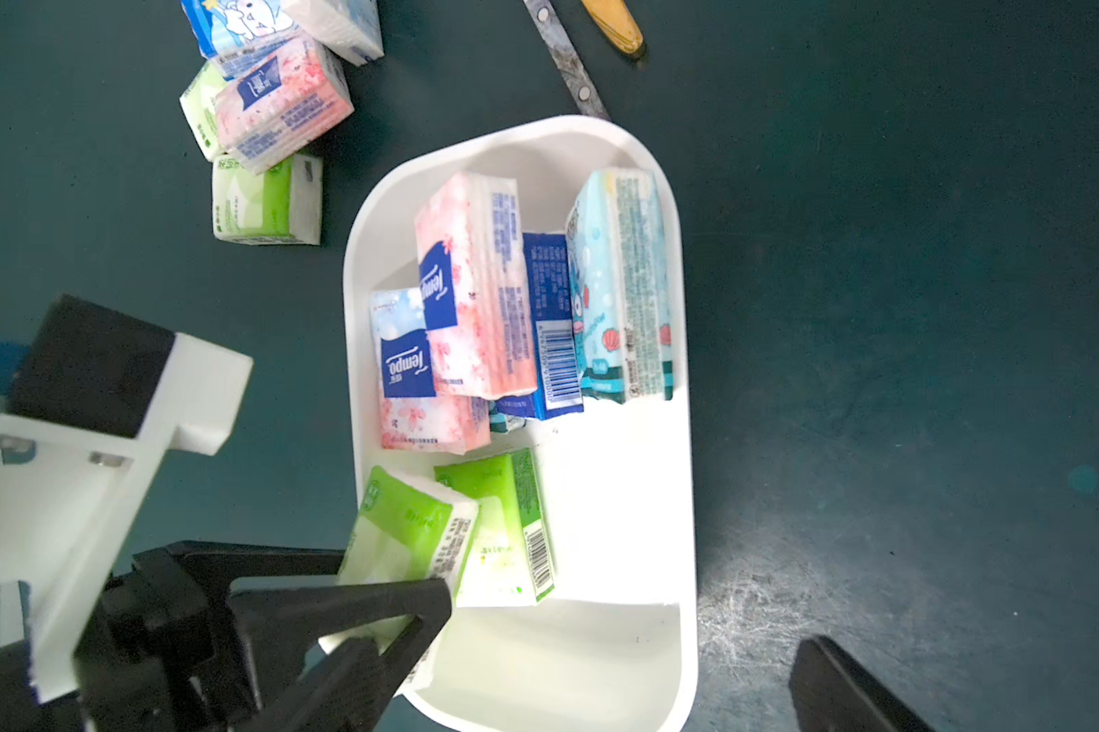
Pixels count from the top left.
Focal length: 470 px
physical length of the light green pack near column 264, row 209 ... 74mm
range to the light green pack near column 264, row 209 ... 301mm
